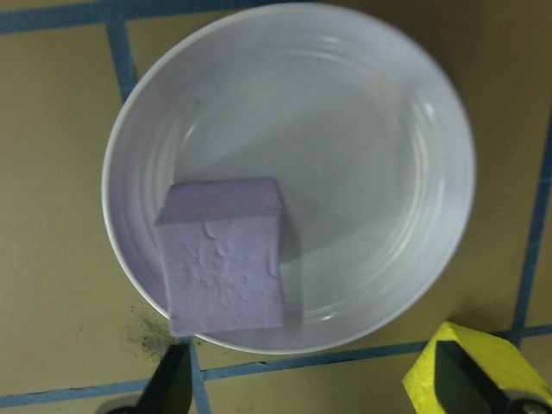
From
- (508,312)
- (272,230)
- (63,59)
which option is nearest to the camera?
(272,230)

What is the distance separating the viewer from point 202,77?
0.200m

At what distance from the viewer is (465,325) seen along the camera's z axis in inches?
11.44

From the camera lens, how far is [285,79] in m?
0.210

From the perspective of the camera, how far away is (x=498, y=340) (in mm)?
290

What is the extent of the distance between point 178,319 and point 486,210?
0.198 metres

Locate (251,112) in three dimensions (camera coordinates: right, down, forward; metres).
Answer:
(-0.016, -0.050, 0.215)

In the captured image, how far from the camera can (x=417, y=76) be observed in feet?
0.662

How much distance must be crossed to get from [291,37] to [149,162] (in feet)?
0.319

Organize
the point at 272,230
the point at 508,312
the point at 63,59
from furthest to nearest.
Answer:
1. the point at 508,312
2. the point at 63,59
3. the point at 272,230

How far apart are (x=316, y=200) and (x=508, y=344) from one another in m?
0.186

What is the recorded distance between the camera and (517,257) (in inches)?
10.67

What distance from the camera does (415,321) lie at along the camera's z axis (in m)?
0.285

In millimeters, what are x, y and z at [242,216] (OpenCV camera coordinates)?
(-17, 5, 177)

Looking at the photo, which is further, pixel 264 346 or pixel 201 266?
pixel 264 346

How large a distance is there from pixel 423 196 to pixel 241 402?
204 millimetres

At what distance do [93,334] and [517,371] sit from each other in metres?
0.283

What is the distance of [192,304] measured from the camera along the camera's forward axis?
0.625 ft

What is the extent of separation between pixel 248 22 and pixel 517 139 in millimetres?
171

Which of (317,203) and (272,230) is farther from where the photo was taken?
(317,203)

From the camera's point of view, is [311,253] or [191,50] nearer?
[191,50]

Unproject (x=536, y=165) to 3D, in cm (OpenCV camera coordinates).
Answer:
(15.8, -2.4, 24.5)

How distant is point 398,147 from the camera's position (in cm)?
22.9
